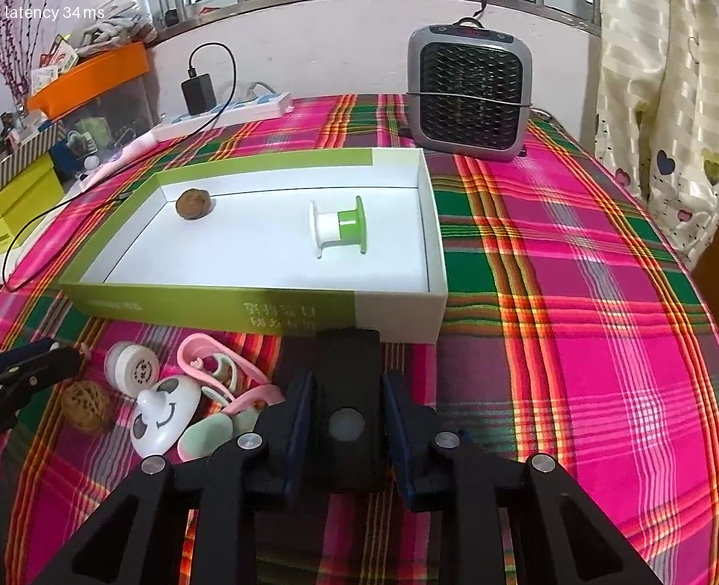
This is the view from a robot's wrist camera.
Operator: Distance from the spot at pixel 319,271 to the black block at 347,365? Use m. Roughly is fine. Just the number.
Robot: 0.08
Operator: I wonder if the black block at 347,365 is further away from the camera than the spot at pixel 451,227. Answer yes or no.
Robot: no
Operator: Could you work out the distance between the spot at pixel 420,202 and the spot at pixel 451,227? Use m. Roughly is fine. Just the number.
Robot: 0.03
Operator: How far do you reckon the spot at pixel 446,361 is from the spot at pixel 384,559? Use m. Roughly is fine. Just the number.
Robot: 0.09
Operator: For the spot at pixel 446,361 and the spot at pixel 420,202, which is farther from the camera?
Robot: spot at pixel 420,202
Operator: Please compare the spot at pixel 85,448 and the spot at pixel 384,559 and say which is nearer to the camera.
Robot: spot at pixel 384,559
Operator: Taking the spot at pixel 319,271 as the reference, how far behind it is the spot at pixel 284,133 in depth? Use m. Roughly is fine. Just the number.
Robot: 0.17
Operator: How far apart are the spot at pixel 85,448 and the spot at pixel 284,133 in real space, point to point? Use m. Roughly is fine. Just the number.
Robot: 0.38
